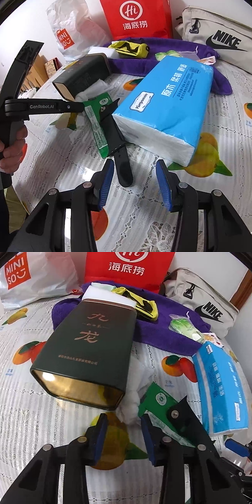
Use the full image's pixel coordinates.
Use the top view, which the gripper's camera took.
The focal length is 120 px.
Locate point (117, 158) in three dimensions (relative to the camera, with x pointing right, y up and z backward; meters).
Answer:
(-0.011, -0.039, -0.144)

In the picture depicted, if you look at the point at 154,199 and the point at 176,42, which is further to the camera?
the point at 176,42

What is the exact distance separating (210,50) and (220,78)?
0.125 meters

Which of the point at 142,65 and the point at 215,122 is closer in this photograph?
the point at 215,122

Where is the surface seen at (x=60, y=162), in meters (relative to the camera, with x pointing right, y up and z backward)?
(-0.108, -0.057, -0.167)

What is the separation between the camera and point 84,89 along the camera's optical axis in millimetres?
234

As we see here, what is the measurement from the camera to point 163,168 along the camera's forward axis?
0.093m

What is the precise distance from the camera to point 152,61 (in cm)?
20.9

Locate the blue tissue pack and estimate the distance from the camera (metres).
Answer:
(167, 104), 0.106 metres

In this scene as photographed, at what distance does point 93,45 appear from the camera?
39.5cm

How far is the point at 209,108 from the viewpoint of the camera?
6.25 inches

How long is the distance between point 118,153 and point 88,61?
0.676 feet

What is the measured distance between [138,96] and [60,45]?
549 millimetres

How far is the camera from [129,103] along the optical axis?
0.121 metres

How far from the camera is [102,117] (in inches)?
7.48

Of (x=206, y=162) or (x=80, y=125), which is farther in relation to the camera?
(x=80, y=125)

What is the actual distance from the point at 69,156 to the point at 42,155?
74 millimetres

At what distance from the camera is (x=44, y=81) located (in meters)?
0.788

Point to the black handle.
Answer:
[121,155]
